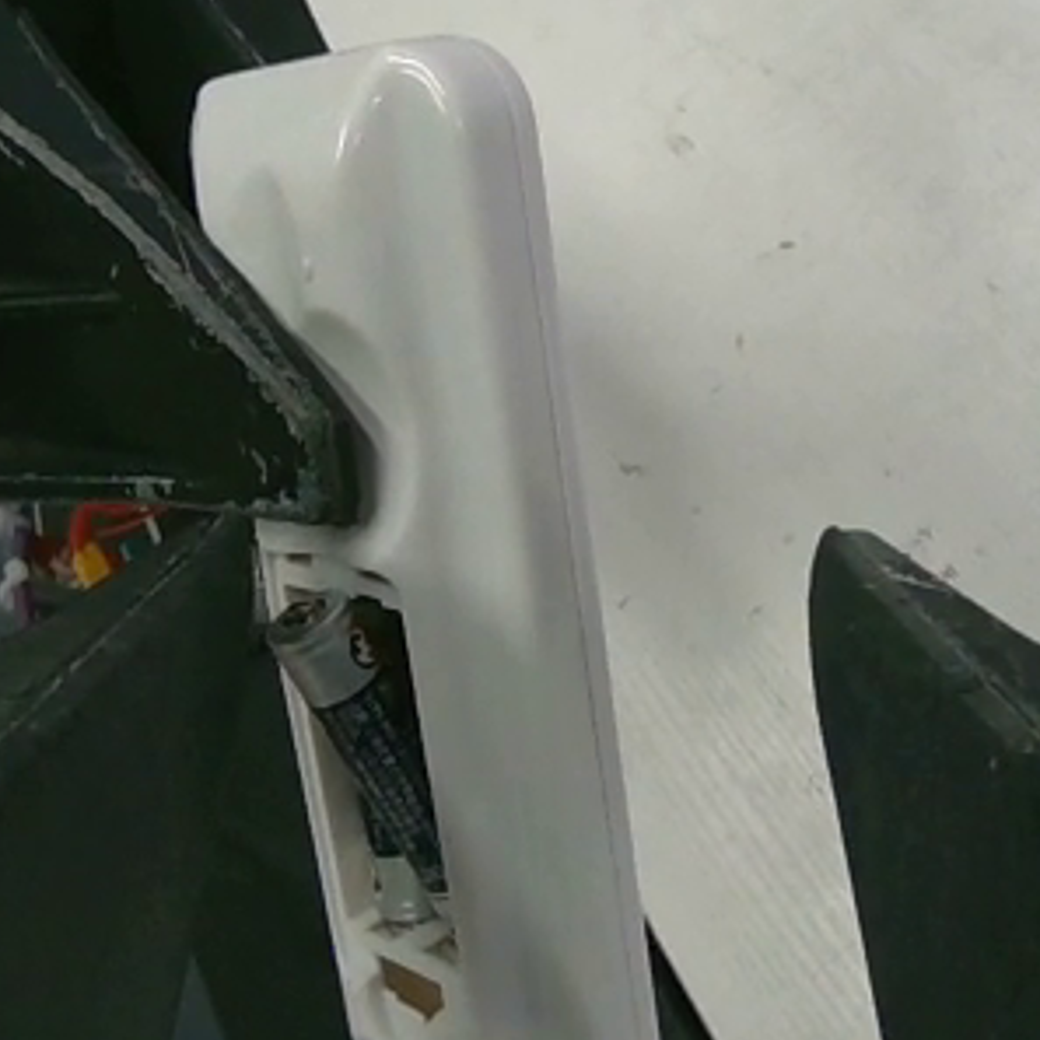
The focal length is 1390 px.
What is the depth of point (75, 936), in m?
0.10
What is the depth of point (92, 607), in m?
0.11
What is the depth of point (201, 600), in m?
0.13
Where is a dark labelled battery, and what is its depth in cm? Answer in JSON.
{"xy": [330, 656], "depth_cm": 15.6}
